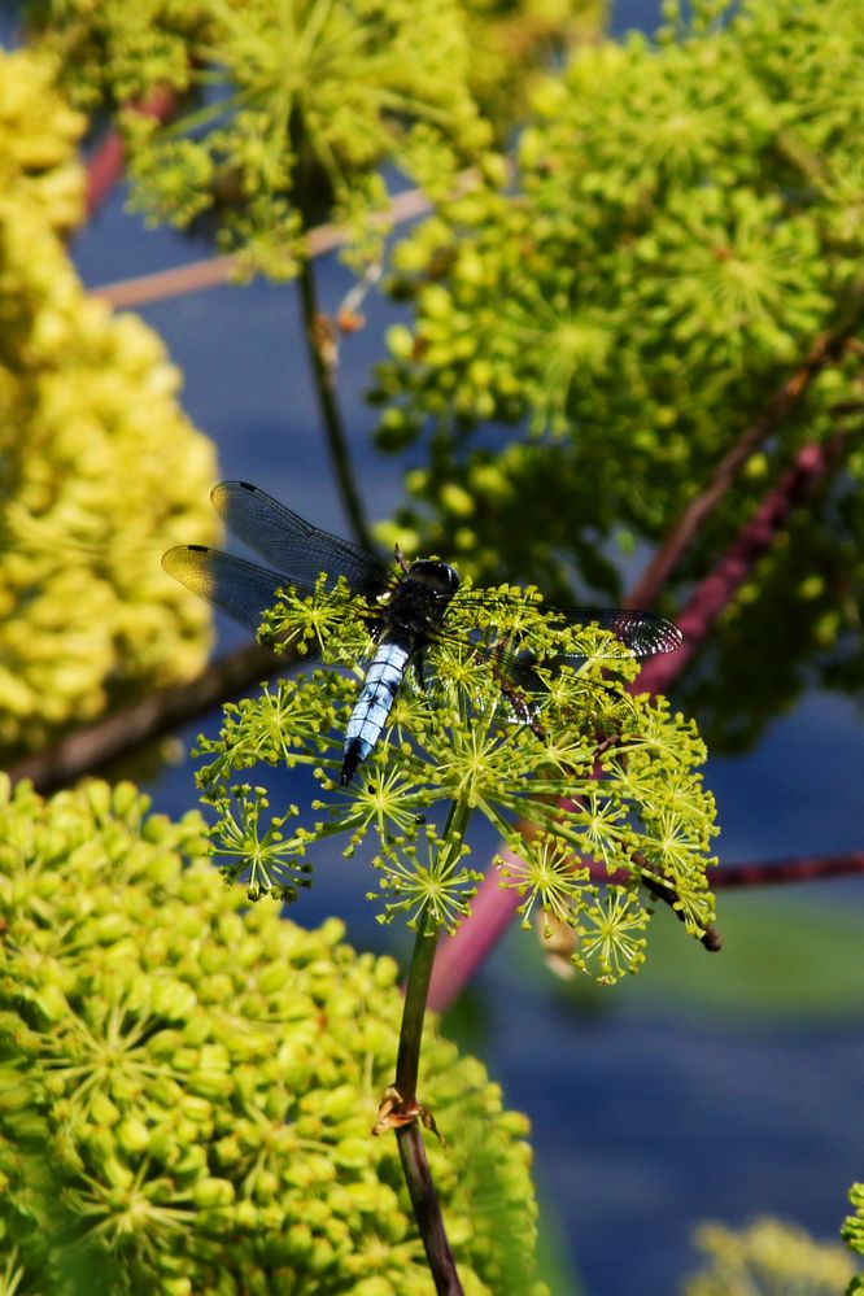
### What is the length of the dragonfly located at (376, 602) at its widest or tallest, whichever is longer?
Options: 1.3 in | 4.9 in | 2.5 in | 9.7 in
2.5 in

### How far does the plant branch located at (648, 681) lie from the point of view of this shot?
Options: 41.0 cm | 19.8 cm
41.0 cm

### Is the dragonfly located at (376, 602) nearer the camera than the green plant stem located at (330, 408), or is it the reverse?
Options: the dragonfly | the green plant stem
the dragonfly

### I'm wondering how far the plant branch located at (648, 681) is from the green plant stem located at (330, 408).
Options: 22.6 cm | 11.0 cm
11.0 cm

